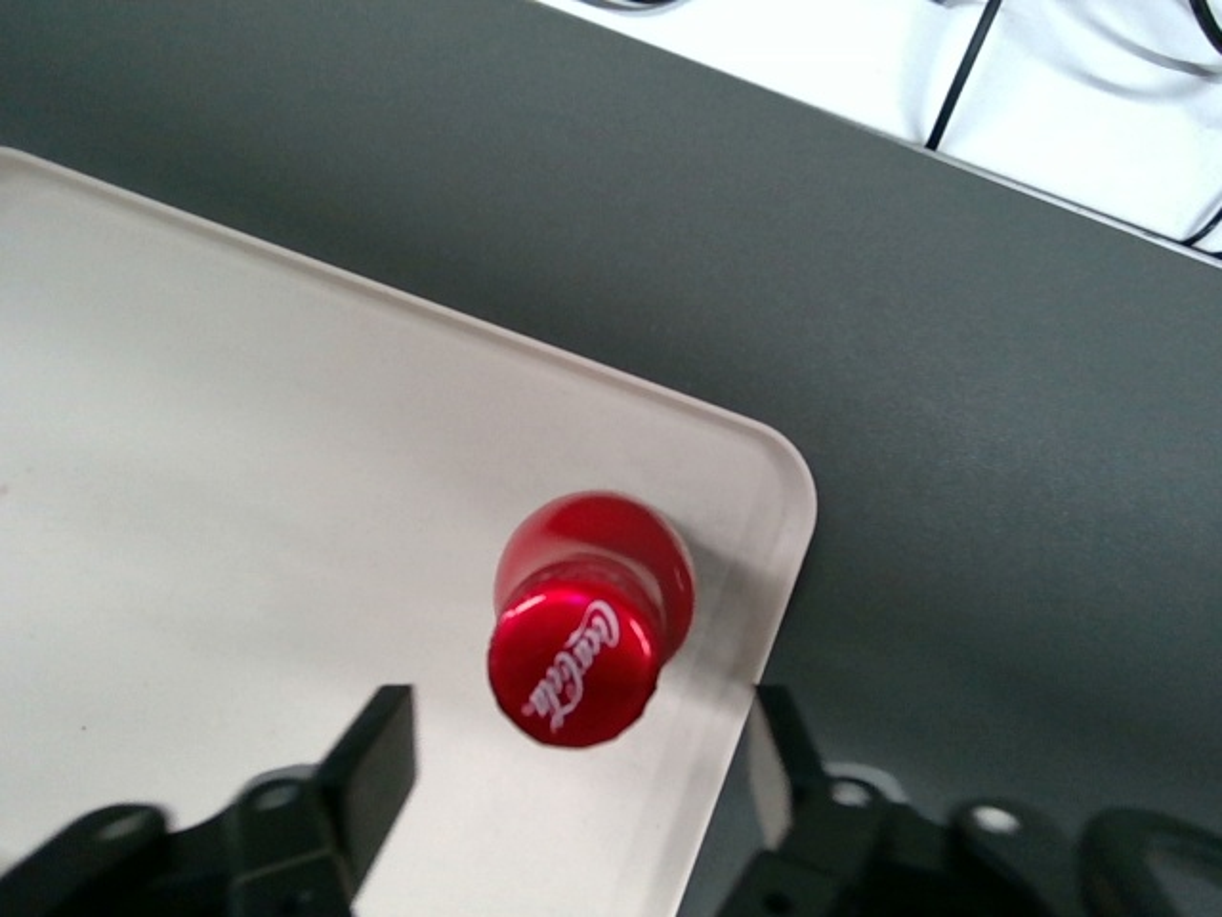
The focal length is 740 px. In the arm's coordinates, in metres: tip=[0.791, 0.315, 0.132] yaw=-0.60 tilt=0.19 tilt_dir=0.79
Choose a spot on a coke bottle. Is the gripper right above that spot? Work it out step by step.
Coke bottle: pixel (573, 660)
Going straight down, the gripper lands at: (587, 612)
Gap right in the image ≈ 0.002 m
Gap up in the image ≈ 0.021 m, after correcting for the viewing angle (in raw pixels, the point is below the landing spot)
Image right, in the arm's axes = (cos(yaw), sin(yaw)) = (cos(-0.60), sin(-0.60)) = (0.825, -0.565)
Image up, in the arm's axes = (-sin(yaw), cos(yaw)) = (0.565, 0.825)
Move = gap right · image right + gap up · image up = 0.002 · (0.825, -0.565) + 0.021 · (0.565, 0.825) = (0.014, 0.016) m
Goal = tip + move = (0.791, 0.315) + (0.014, 0.016) = (0.805, 0.331) m
Length of the move = √(0.014² + 0.016²) = 0.021 m
Lined up (within 0.02 m)? 0.021 ≥ 0.02, so no
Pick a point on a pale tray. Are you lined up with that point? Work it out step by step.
Pale tray: pixel (230, 421)
Going straight down, the gripper lands at: (587, 612)
Gap right in the image ≈ -0.145 m
Gap up in the image ≈ 0.080 m
Image right, in the arm's axes = (cos(yaw), sin(yaw)) = (cos(-0.60), sin(-0.60)) = (0.825, -0.565)
Image up, in the arm's axes = (-sin(yaw), cos(yaw)) = (0.565, 0.825)
Move = gap right · image right + gap up · image up = -0.145 · (0.825, -0.565) + 0.080 · (0.565, 0.825) = (-0.074, 0.148) m
Goal = tip + move = (0.791, 0.315) + (-0.074, 0.148) = (0.717, 0.463) m
Length of the move = √((-0.074)² + 0.148²) = 0.165 m
Lined up (within 0.02 m)? 0.165 ≥ 0.02, so no
